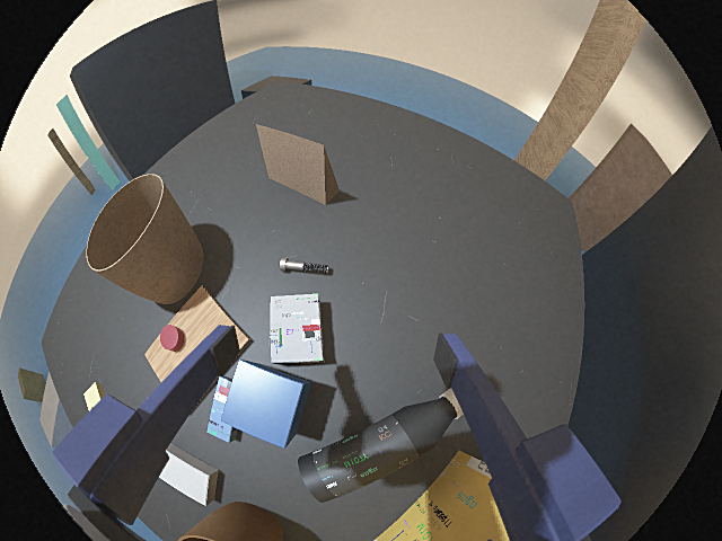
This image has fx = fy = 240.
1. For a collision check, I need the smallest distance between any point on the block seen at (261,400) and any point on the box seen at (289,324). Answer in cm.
Roughly 0.6 centimetres
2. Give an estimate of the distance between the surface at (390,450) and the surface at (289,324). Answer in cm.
Roughly 14.3 centimetres
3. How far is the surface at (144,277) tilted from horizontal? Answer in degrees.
Roughly 88 deg
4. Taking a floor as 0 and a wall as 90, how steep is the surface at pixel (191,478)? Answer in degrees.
Roughly 0 deg
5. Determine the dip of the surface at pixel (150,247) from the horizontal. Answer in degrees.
Roughly 89 deg
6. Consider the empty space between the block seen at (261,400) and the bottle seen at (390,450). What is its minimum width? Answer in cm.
Roughly 1.9 centimetres
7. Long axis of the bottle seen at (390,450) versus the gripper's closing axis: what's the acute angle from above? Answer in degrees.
Roughly 29 deg
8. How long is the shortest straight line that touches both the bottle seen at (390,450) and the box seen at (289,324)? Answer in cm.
Roughly 7.4 centimetres
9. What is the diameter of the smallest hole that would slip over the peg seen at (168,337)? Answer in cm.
Roughly 2.9 centimetres
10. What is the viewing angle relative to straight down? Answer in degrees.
Roughly 26 deg
